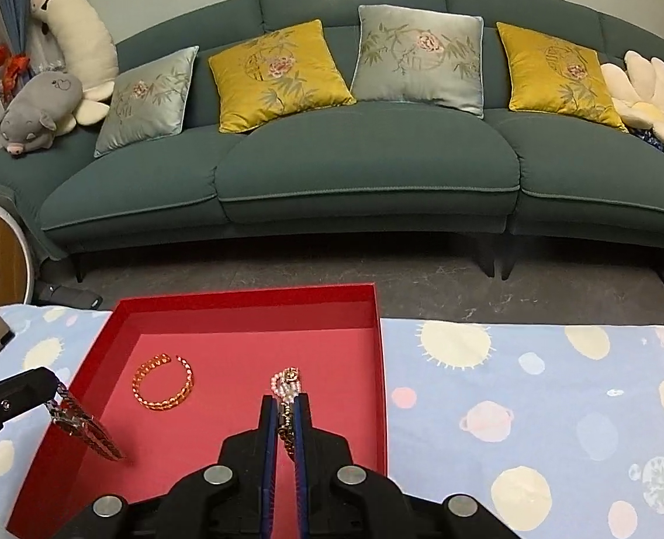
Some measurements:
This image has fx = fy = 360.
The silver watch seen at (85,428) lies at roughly 0.163 m from the camera.
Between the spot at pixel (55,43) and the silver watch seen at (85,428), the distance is 2.075 m.
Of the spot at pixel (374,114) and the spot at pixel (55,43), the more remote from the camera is the spot at pixel (55,43).
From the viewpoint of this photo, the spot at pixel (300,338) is 0.306 m away.
